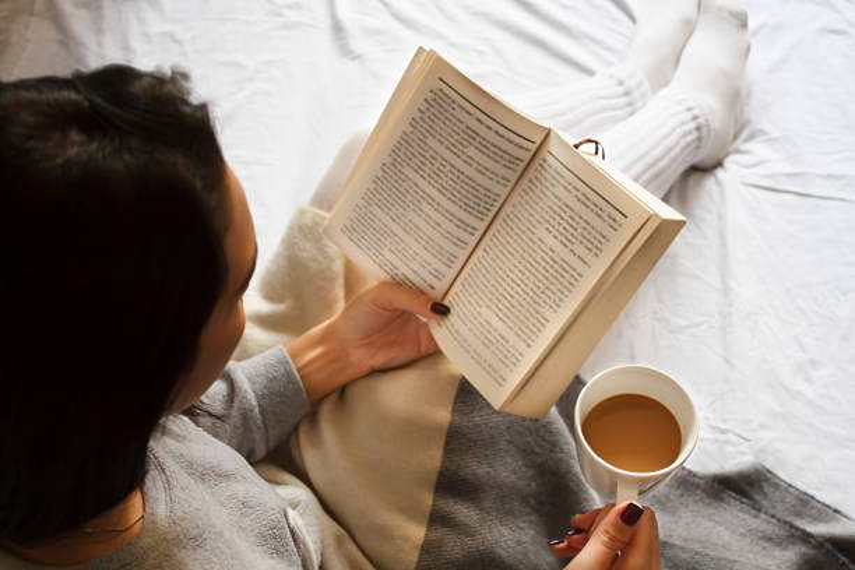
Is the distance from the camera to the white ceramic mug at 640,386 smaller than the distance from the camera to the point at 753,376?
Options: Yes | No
Yes

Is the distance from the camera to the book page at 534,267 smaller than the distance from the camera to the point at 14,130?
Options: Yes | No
No

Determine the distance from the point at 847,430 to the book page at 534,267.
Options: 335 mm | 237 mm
335 mm

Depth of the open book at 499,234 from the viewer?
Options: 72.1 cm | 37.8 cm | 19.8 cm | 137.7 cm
72.1 cm

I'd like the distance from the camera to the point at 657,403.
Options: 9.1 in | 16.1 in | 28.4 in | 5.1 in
28.4 in

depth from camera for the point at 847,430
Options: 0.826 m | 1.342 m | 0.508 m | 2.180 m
0.826 m

